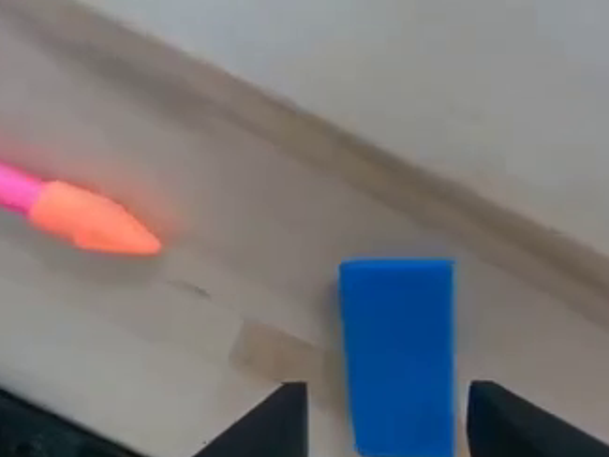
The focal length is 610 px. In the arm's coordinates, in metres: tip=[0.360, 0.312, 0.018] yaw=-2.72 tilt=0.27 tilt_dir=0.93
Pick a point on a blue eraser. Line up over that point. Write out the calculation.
Blue eraser: at (396, 356)
Going straight down, the gripper lands at: (408, 361)
Offset right in the picture ≈ -0.003 m
Offset up in the picture ≈ 0.001 m
Picture right, in the arm's axes = (cos(yaw), sin(yaw)) = (cos(-2.72), sin(-2.72)) = (-0.912, -0.409)
Picture up, in the arm's axes = (-sin(yaw), cos(yaw)) = (0.409, -0.912)
Move = offset right × picture right + offset up × picture up = -0.003 × (-0.912, -0.409) + 0.001 × (0.409, -0.912) = (0.003, 0.000) m
Target = tip + move = (0.360, 0.312) + (0.003, 0.000) = (0.363, 0.312) m
Distance to move = √(0.003² + 0.000²) = 0.003 m
Lined up before the move (within 0.02 m)? 0.003 < 0.02, so yes
